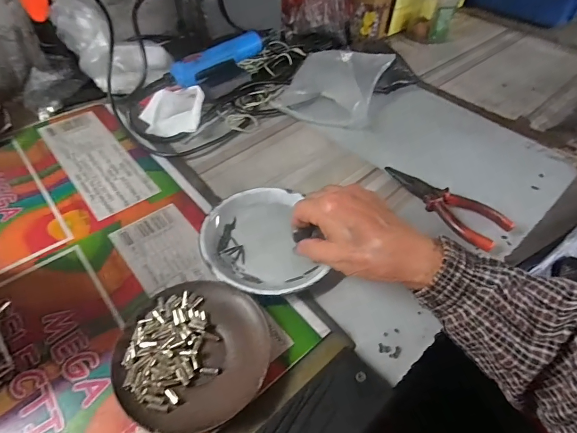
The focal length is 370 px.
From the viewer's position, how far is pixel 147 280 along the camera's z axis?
13.26 inches

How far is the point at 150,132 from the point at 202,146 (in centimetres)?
7.6

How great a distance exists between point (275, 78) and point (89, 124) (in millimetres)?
287

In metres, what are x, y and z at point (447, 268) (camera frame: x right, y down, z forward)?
(0.111, 0.036, 0.255)

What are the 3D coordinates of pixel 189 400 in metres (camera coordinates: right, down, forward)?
(-0.070, 0.131, 0.260)

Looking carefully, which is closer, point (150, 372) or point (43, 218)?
point (150, 372)

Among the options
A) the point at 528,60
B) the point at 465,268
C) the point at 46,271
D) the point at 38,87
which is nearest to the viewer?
the point at 465,268

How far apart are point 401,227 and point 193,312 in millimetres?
181

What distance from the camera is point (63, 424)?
10.10 inches

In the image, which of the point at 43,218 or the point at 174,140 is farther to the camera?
the point at 174,140

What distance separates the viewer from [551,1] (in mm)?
768

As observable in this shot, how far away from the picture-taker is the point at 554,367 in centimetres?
25.0

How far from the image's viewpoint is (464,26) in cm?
82.1

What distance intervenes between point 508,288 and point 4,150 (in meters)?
0.557

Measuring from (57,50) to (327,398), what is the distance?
0.549 m

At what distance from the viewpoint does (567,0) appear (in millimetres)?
748

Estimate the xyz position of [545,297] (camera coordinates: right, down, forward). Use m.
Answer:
(0.185, 0.058, 0.263)

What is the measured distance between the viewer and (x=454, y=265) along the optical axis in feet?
0.839

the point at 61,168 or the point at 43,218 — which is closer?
the point at 43,218

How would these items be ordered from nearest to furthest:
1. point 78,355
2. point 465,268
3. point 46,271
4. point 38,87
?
point 465,268
point 78,355
point 46,271
point 38,87

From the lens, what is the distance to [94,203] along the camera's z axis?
39.9cm

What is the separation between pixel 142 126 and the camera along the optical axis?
0.490 meters

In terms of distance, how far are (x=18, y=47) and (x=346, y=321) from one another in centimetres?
54.1
